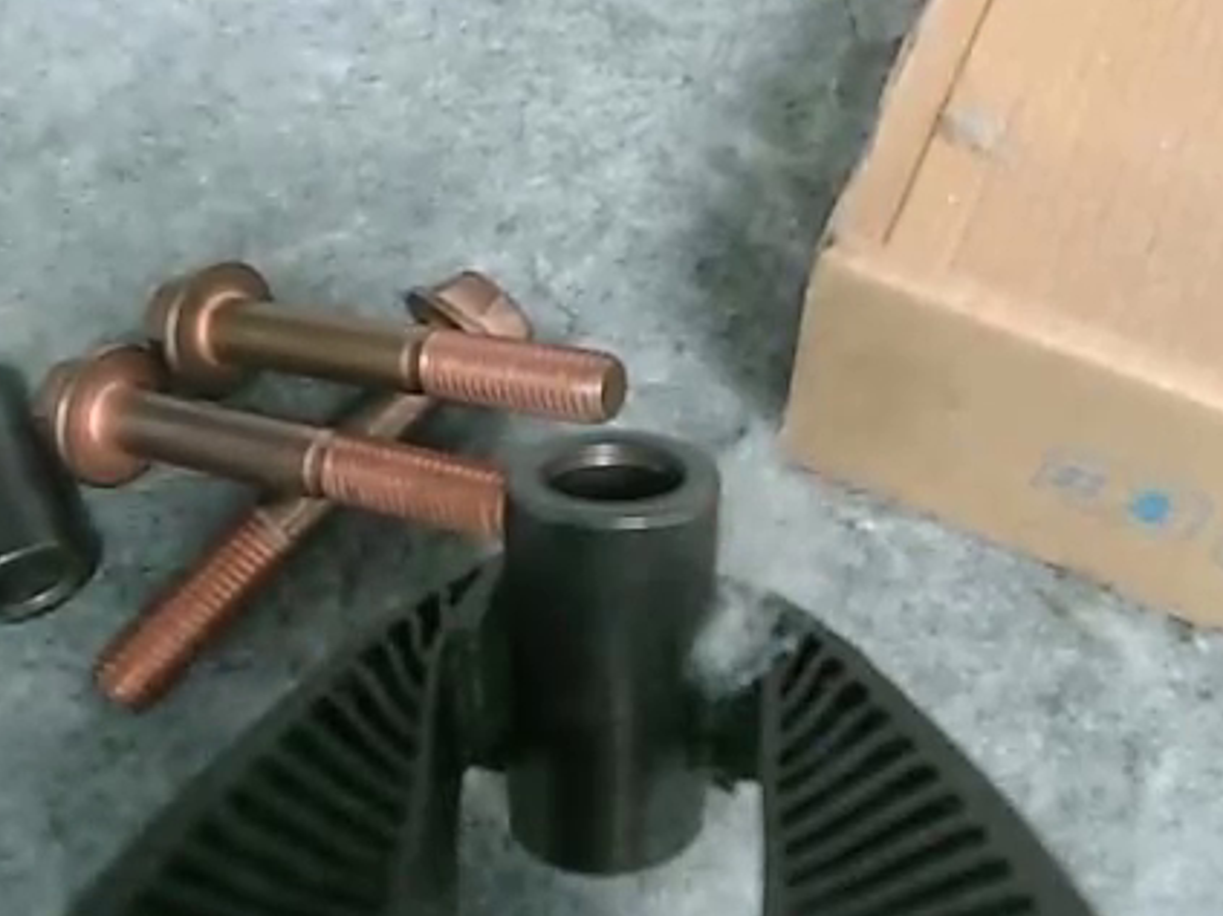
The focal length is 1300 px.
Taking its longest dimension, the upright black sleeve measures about 1.6 in.
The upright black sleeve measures 0.7 in across.
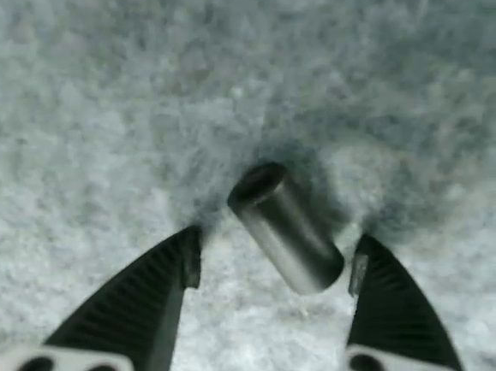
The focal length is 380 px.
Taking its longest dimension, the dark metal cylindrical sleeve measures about 1.5 in.
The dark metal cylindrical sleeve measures 0.7 in across.
